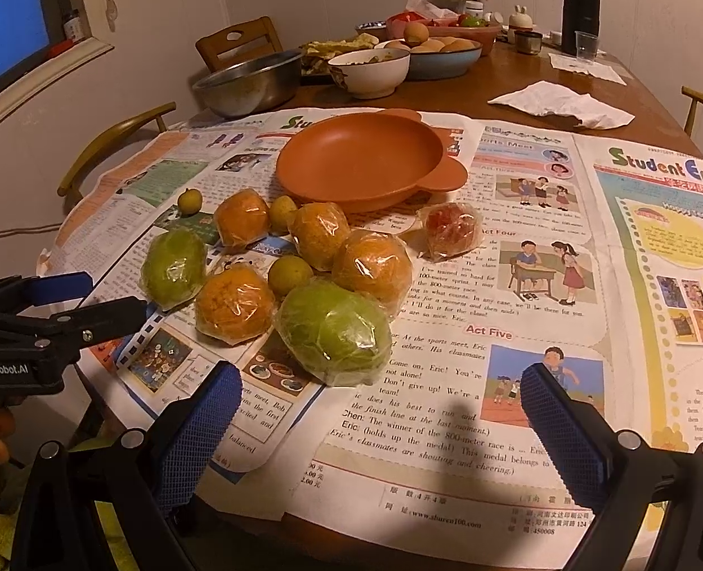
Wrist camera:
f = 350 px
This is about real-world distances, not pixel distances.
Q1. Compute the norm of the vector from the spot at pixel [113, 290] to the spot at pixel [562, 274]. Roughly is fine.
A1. 33 centimetres

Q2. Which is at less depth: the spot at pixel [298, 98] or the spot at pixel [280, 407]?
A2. the spot at pixel [280, 407]

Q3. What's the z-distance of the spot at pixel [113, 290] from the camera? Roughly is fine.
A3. 24 centimetres

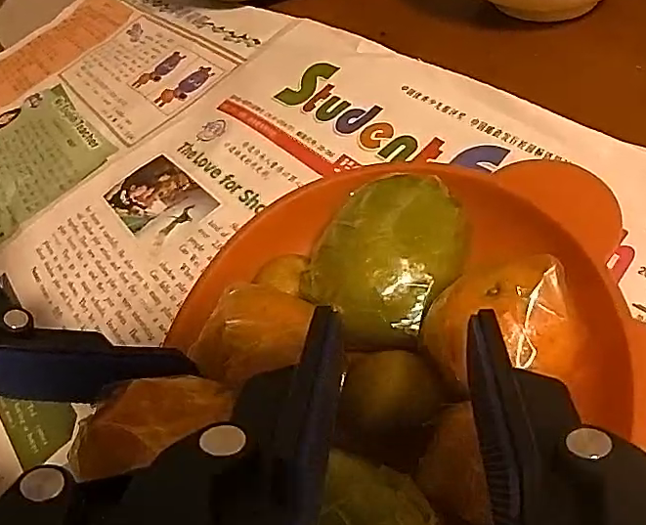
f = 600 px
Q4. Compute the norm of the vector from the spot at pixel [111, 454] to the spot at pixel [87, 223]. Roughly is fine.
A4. 16 centimetres

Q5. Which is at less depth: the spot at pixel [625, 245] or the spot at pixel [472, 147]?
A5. the spot at pixel [625, 245]

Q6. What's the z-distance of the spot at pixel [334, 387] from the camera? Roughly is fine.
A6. 11 centimetres

